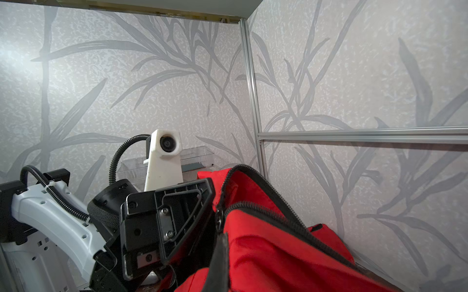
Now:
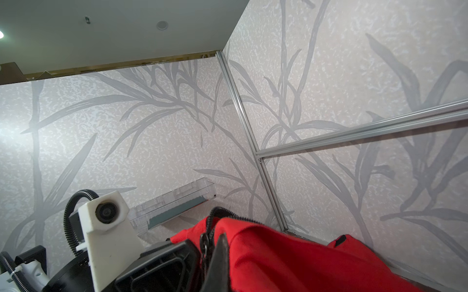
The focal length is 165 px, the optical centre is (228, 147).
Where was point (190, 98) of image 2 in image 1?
[204, 63]
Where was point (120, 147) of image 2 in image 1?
[128, 98]
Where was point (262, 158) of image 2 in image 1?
[262, 140]
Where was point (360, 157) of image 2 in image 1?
[356, 158]
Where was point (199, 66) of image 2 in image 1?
[219, 31]
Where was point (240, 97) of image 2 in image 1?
[255, 74]
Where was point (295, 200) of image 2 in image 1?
[285, 185]
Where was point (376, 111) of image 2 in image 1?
[383, 119]
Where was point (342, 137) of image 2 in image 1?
[345, 136]
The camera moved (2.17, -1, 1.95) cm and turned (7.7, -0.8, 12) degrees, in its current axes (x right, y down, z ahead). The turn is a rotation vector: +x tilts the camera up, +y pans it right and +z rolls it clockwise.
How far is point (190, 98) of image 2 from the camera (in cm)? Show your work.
Match in image 1: (204, 63)
Lens distortion: small, but non-square pixels can throw off triangulation
Depth ≈ 80.1 cm
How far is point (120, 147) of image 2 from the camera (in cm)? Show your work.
Match in image 1: (128, 98)
Lens distortion: small
Corrected for the turn = (128, 98) rotated by (-7.7, 0.8, -12) degrees = (128, 142)
Shift in x = 128 − 120 = 8 px, too small to triangulate
Depth ≈ 65.8 cm
